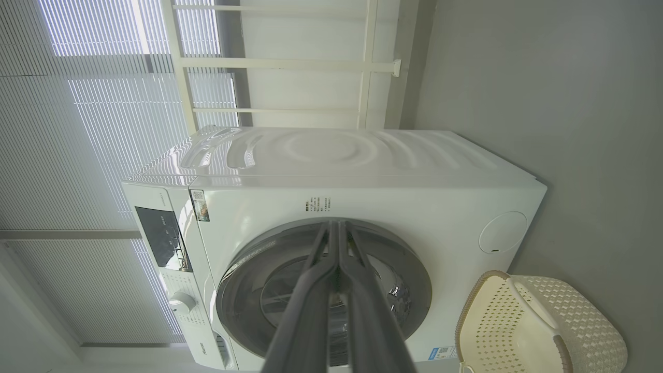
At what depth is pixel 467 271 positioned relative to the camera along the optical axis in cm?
59.1

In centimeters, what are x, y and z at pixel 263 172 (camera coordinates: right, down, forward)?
(-13.3, -6.8, 50.7)

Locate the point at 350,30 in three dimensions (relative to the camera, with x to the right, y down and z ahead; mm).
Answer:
(96, -838, 1194)

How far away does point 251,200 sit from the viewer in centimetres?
46.5

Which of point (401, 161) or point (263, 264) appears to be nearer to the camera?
point (263, 264)

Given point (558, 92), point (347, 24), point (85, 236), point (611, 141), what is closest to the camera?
point (611, 141)

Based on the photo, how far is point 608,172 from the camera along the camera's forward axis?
1.326 feet

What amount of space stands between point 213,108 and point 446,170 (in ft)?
4.00

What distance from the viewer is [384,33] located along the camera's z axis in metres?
1.24

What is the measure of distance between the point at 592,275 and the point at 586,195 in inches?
5.64

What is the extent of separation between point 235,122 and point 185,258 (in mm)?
1057

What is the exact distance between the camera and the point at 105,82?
1300 millimetres

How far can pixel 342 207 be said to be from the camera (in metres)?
0.49

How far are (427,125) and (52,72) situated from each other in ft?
6.26

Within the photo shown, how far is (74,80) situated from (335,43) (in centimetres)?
137.0

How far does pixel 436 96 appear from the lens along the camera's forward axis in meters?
1.00

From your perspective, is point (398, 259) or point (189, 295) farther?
point (189, 295)

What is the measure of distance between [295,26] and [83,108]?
1202mm

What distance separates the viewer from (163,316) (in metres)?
2.04

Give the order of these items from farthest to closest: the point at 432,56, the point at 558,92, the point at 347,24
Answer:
the point at 347,24 > the point at 432,56 > the point at 558,92

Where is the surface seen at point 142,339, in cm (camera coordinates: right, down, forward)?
(-162.8, 114.8, 214.7)

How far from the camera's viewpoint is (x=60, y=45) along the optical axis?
1200 mm

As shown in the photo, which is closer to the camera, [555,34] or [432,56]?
[555,34]
